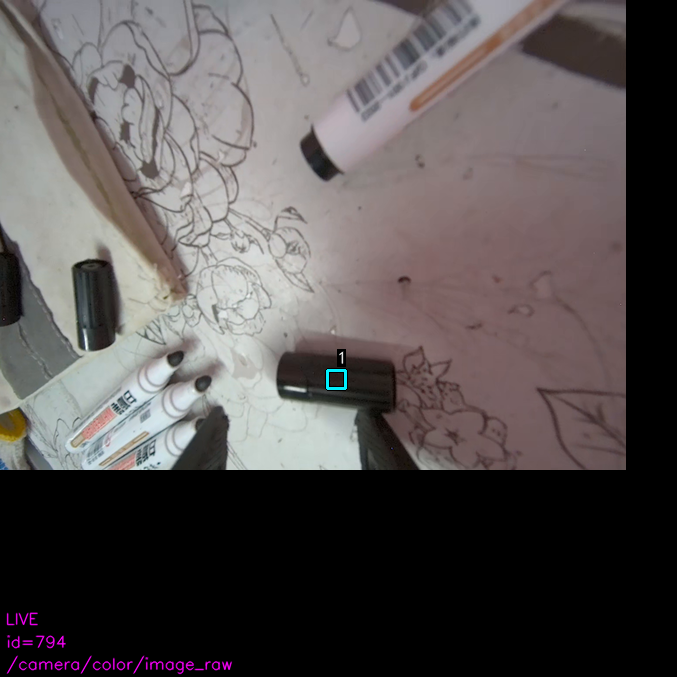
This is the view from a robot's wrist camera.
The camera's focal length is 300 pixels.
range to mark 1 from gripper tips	22 millimeters.
